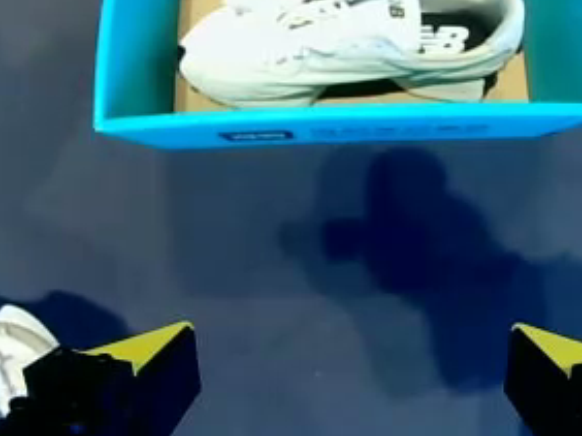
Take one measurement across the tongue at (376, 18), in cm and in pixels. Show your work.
True size ~ 4.9 cm
Edges: (351, 18), (419, 18)
Size in pixels = 419 - 351 = 68 px
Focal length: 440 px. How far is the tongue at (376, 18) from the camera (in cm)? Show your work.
Distance = focal length * true size / size in pixels = 440 * 4.9 / 68 = 31.7 cm
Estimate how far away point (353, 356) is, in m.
0.40
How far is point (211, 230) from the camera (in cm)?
39.9
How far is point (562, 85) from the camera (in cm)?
34.6
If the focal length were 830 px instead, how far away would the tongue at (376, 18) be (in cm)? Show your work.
Distance = focal length * true size / size in pixels = 830 * 4.9 / 68 = 59.8 cm
